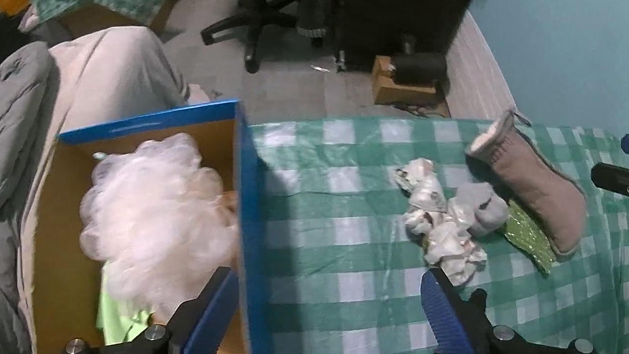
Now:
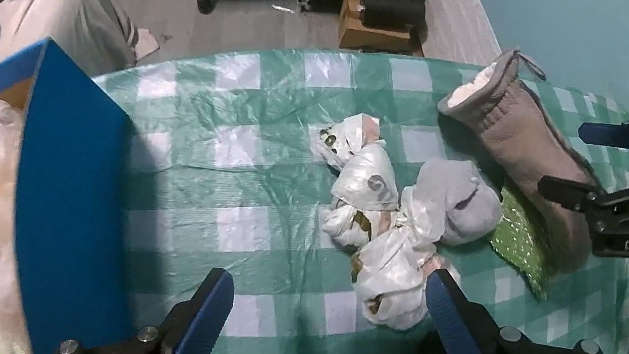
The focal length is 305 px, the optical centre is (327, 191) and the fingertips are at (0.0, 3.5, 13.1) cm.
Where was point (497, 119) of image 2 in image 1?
[501, 155]
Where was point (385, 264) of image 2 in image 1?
[442, 241]
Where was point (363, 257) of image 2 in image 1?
[430, 237]
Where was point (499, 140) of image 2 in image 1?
[504, 168]
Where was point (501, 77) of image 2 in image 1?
[502, 129]
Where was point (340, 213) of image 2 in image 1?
[415, 214]
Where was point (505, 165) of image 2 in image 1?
[509, 184]
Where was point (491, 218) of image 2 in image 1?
[501, 215]
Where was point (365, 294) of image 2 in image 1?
[432, 259]
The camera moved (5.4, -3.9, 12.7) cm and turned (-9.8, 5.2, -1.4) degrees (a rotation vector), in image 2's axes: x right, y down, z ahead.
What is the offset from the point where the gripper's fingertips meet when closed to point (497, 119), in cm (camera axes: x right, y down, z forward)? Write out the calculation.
Match in image 1: (501, 155)
Lens distortion: too large to triangulate
Depth ~ 18.2 cm
Right of the camera ~ 11.7 cm
Down from the camera ~ -4.9 cm
From the fingertips = (right, down, depth) - fingertips = (11.7, -4.9, 18.2) - (0.0, 3.5, 13.1) = (11.7, -8.4, 5.1) cm
Would the fingertips close on that exact spot? no
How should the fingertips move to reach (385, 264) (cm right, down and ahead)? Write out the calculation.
Match in image 1: (442, 241)
Lens distortion: small
With the camera's turn undone = (442, 241) rotated by (9.8, -5.2, 1.4) degrees = (409, 190)
Parallax in y = 190 - 264 = -74 px
Pixels from centre = 190 - 191 = -1 px
Depth = (focal length * move down - pixels from centre * move ahead) / parallax = (305 * (-3.9) - (-1) * 12.7) / (-74) = (-1189.5 - (-12.7)) / (-74) = -1176.8 / (-74) = 15.9 cm
Right of the camera ~ 3.1 cm
Down from the camera ~ 4.0 cm
From the fingertips = (right, down, depth) - fingertips = (3.1, 4.0, 15.9) - (0.0, 3.5, 13.1) = (3.1, 0.5, 2.8) cm
Would the fingertips close on that exact spot? no
